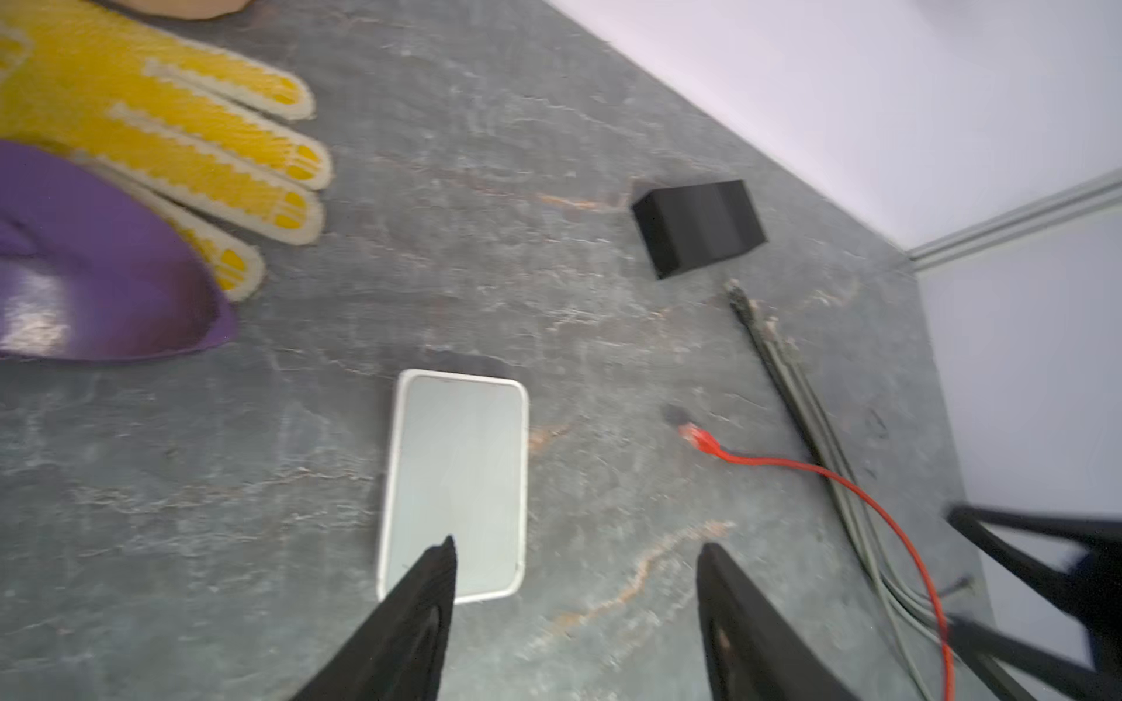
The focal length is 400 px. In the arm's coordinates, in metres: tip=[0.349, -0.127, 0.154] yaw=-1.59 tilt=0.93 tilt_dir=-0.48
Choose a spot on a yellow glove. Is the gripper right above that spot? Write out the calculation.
Yellow glove: pixel (123, 96)
Spot straight below the gripper: (427, 529)
Gap right in the picture ≈ -0.157 m
Gap up in the picture ≈ 0.180 m
Picture right, in the arm's axes = (cos(yaw), sin(yaw)) = (cos(-1.59), sin(-1.59)) = (-0.019, -1.000)
Picture up, in the arm's axes = (-sin(yaw), cos(yaw)) = (1.000, -0.019)
Move = gap right × picture right + gap up × picture up = -0.157 × (-0.019, -1.000) + 0.180 × (1.000, -0.019) = (0.183, 0.154) m
New position = tip + move = (0.349, -0.127) + (0.183, 0.154) = (0.532, 0.027) m
Distance to move = √(0.183² + 0.154²) = 0.239 m
Lined up (within 0.02 m)? 0.239 ≥ 0.02, so no
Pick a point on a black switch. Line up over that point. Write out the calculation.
Black switch: pixel (699, 225)
Spot straight below the gripper: (427, 529)
Gap right in the picture ≈ 0.198 m
Gap up in the picture ≈ 0.221 m
Picture right, in the arm's axes = (cos(yaw), sin(yaw)) = (cos(-1.59), sin(-1.59)) = (-0.019, -1.000)
Picture up, in the arm's axes = (-sin(yaw), cos(yaw)) = (1.000, -0.019)
Move = gap right × picture right + gap up × picture up = 0.198 × (-0.019, -1.000) + 0.221 × (1.000, -0.019) = (0.217, -0.202) m
New position = tip + move = (0.349, -0.127) + (0.217, -0.202) = (0.566, -0.329) m
Distance to move = √(0.217² + (-0.202)²) = 0.296 m
Lined up before moving (within 0.02 m)? 0.296 ≥ 0.02, so no
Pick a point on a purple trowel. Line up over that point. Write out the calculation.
Purple trowel: pixel (111, 290)
Spot straight below the gripper: (427, 529)
Gap right in the picture ≈ -0.135 m
Gap up in the picture ≈ 0.089 m
Picture right, in the arm's axes = (cos(yaw), sin(yaw)) = (cos(-1.59), sin(-1.59)) = (-0.019, -1.000)
Picture up, in the arm's axes = (-sin(yaw), cos(yaw)) = (1.000, -0.019)
Move = gap right × picture right + gap up × picture up = -0.135 × (-0.019, -1.000) + 0.089 × (1.000, -0.019) = (0.092, 0.133) m
New position = tip + move = (0.349, -0.127) + (0.092, 0.133) = (0.441, 0.006) m
Distance to move = √(0.092² + 0.133²) = 0.162 m
Lined up before moving (within 0.02 m)? 0.162 ≥ 0.02, so no
